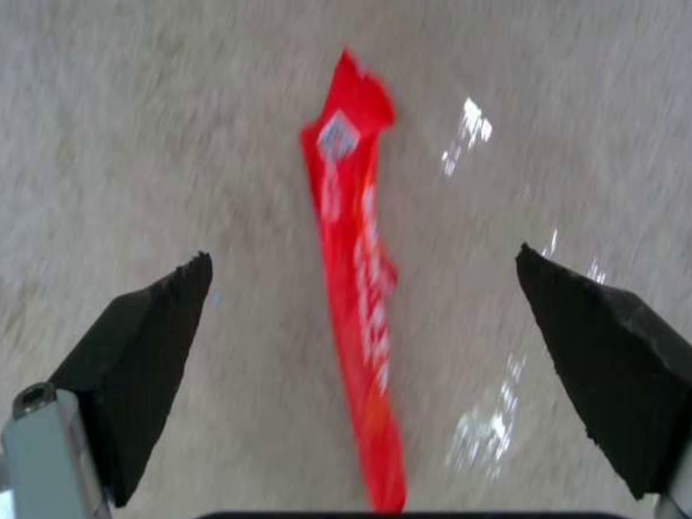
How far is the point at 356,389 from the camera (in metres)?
0.231

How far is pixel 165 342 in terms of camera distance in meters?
0.095

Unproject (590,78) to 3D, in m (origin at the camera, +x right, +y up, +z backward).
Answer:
(0.174, 0.097, -0.273)

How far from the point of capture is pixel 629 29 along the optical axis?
0.275 metres

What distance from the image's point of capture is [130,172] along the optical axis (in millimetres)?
251

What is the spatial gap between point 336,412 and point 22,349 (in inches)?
8.38

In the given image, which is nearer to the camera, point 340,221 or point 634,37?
point 340,221

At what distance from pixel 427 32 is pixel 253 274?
0.174 m

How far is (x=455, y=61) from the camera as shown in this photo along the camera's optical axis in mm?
266

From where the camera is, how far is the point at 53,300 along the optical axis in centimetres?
24.7

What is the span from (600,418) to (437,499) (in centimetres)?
20.0

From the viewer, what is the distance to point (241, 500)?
255mm

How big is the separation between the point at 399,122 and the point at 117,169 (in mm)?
193

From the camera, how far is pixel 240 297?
0.839 feet

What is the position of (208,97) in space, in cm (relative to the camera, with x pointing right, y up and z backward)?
(-9.3, 8.3, -25.5)
